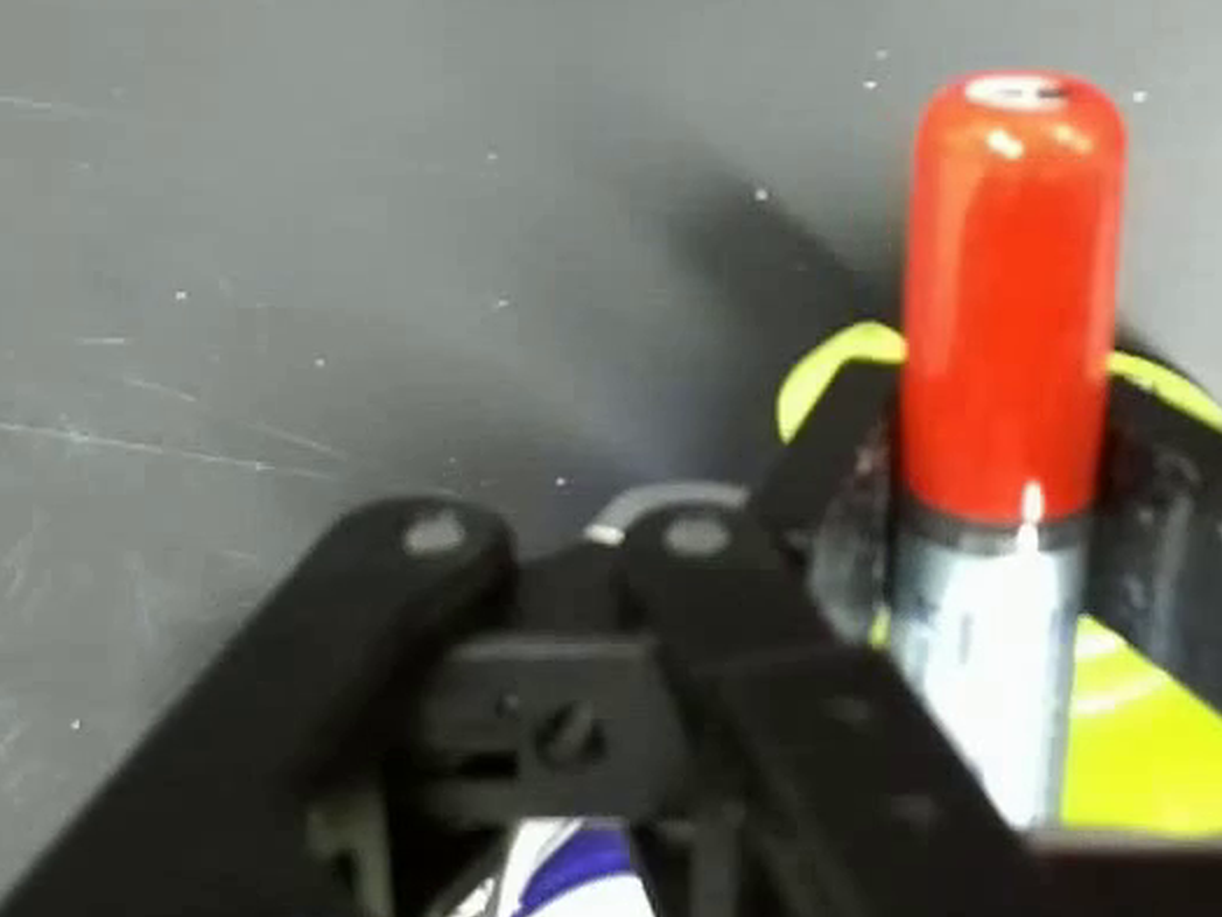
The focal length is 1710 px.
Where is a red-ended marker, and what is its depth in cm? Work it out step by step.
Position in the image: (1013, 220)
Opposite edges: (898, 440), (1096, 452)
Size in the image = sqrt((1096 - 898)^2 + (452 - 440)^2) = 198 px
Real size ≈ 1.7 cm
Depth = focal length * real size / size in the image = 1710 * 1.7 / 198 = 14.7 cm
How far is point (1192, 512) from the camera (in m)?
0.132
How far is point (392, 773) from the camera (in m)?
0.098
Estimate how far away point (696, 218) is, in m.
0.321
